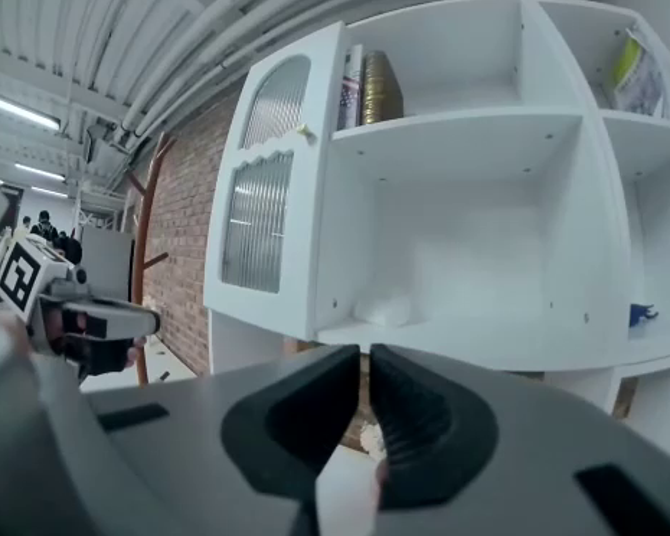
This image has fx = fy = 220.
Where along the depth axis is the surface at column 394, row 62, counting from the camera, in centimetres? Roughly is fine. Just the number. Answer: 39
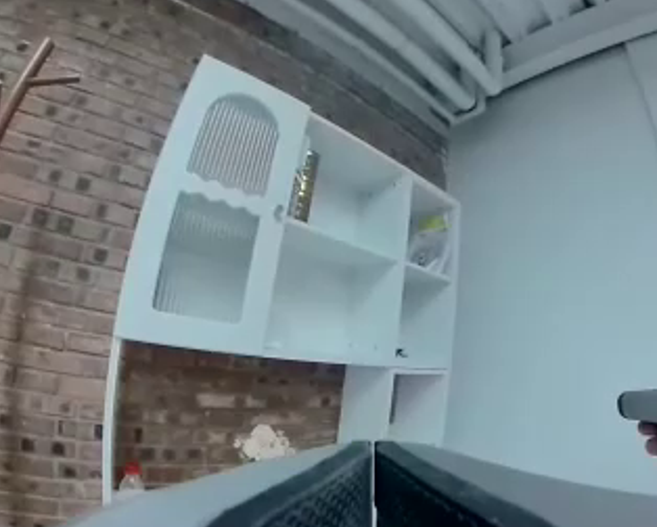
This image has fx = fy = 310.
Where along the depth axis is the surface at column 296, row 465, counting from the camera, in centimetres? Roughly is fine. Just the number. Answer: 9
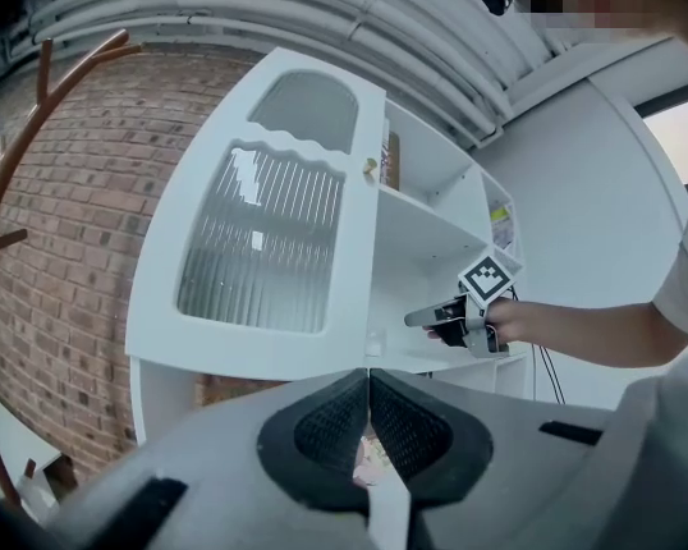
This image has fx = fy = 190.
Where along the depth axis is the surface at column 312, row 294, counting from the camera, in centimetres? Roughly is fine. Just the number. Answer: 24
